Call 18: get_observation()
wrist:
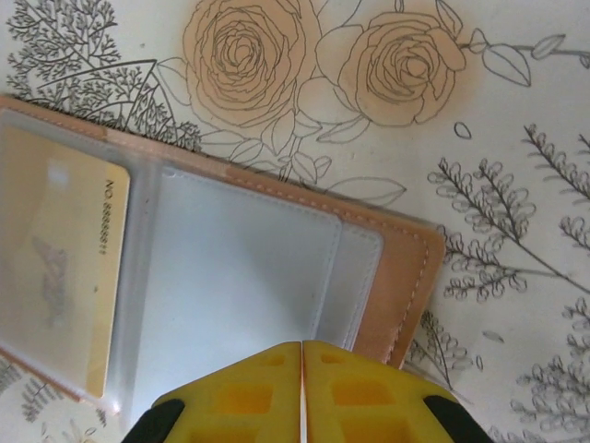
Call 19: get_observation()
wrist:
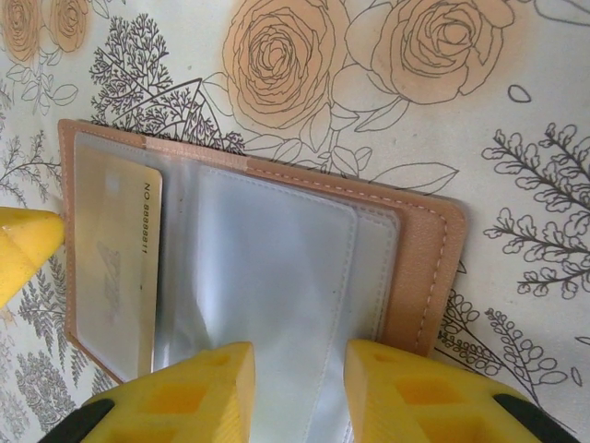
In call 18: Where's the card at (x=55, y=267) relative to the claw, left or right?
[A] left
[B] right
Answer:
[A]
